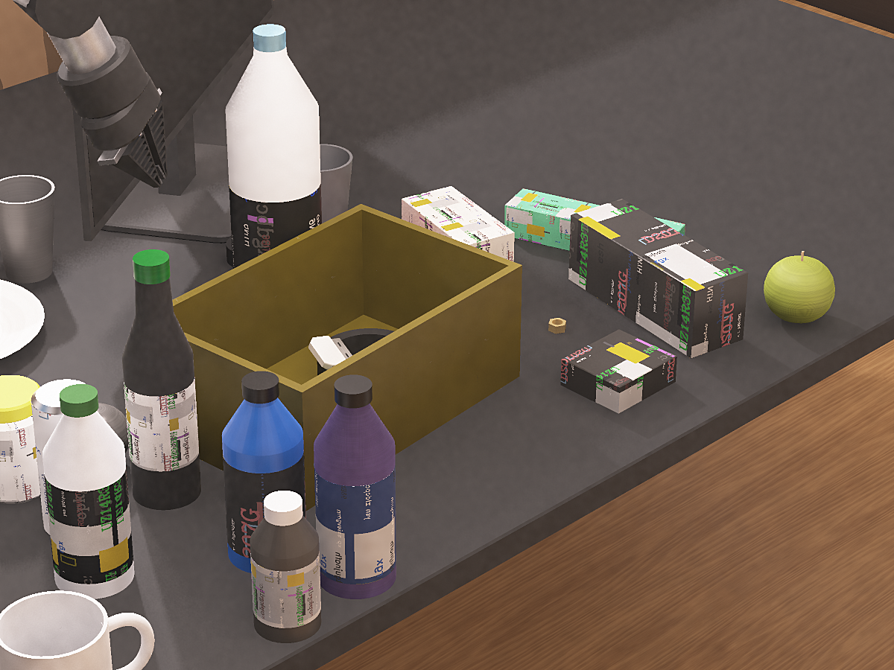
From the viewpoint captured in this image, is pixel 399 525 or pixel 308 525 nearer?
pixel 308 525

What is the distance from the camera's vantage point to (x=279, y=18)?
9.687ft

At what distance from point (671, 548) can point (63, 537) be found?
1.466 meters

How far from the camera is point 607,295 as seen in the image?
227.4cm

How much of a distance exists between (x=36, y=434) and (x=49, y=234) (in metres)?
0.475

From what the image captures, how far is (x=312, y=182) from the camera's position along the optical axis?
214.2 centimetres

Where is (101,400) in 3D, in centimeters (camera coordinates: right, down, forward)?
(-32.3, 6.1, 211.4)

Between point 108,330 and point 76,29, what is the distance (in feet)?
1.312

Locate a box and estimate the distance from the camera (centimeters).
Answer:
(618, 371), 210.6 centimeters

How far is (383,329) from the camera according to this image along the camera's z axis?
7.148 ft

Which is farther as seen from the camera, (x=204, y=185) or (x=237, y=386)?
(x=204, y=185)

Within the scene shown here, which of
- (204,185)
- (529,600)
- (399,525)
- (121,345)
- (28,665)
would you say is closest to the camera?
(28,665)

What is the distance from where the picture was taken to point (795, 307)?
2213mm

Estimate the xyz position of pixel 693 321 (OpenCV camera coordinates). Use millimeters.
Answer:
(237, -13, 2165)

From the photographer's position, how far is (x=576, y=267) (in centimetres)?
230.7

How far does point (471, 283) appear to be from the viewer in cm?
213.6

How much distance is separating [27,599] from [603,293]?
787 millimetres

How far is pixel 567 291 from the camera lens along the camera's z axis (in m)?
2.304
